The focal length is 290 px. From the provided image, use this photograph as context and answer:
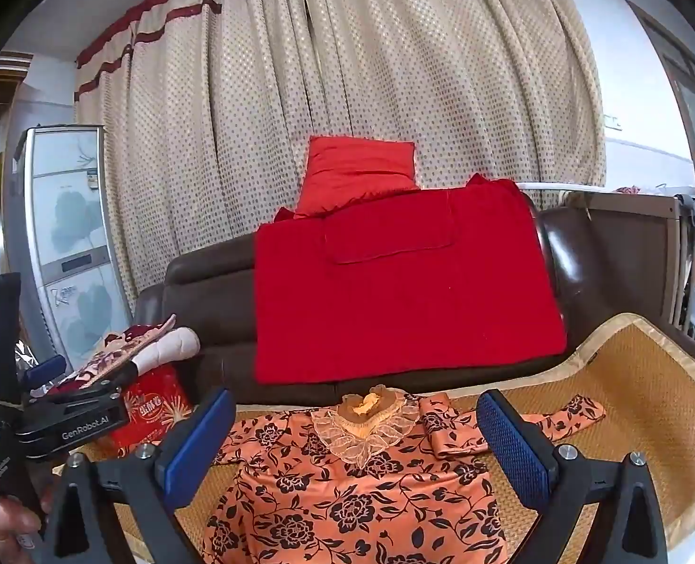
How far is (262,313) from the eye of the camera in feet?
2.69

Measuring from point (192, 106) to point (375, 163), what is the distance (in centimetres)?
80.9

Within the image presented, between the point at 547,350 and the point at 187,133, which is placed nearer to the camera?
the point at 547,350

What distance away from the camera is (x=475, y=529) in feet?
0.88

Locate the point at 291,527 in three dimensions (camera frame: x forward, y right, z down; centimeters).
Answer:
(33.0, -9.1, 38.6)

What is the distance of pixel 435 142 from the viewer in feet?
3.05

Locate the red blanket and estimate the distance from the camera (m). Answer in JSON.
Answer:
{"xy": [396, 296], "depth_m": 0.757}

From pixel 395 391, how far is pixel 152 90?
1.58m

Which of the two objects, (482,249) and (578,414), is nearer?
(578,414)

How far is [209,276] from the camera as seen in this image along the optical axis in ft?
3.09

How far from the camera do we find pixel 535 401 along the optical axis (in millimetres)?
503

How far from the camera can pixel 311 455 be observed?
0.50 m

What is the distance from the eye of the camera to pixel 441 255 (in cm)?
77.0

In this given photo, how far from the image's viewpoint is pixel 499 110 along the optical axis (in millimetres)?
853

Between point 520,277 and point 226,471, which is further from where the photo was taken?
point 520,277

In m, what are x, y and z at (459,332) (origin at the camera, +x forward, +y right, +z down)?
(0.694, 0.288, 0.127)

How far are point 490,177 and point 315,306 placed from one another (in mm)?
782

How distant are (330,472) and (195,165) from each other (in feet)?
3.72
